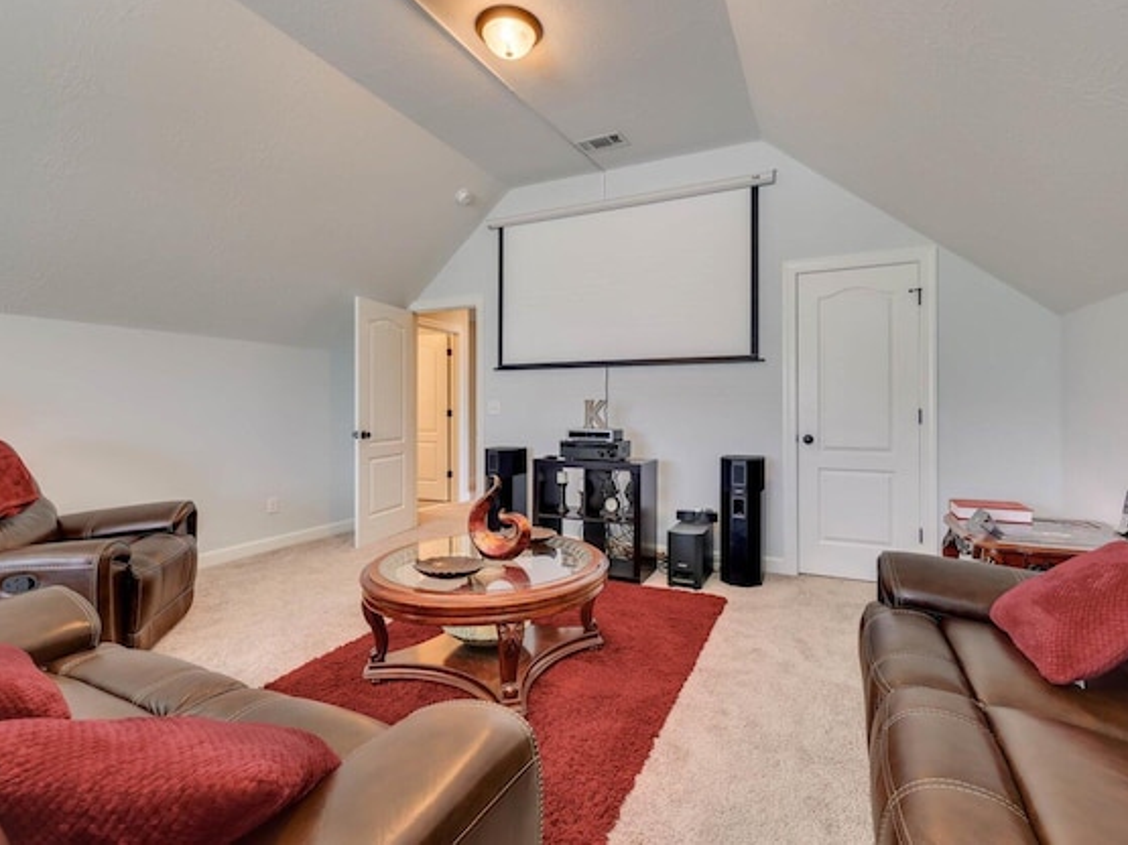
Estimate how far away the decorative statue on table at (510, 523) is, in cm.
230.9
